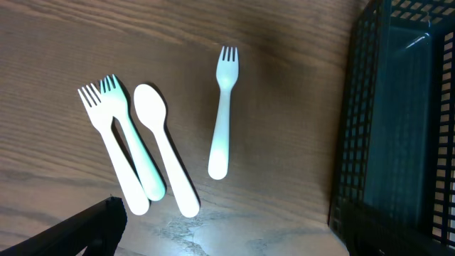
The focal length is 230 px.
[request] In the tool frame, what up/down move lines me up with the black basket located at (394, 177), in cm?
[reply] 9.6 centimetres down
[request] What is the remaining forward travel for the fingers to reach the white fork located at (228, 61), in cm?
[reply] 21.3 centimetres
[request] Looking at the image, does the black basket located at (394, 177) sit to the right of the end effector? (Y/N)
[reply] Y
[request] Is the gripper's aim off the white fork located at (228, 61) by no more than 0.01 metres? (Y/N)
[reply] N
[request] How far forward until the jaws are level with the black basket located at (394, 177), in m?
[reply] 0.144 metres
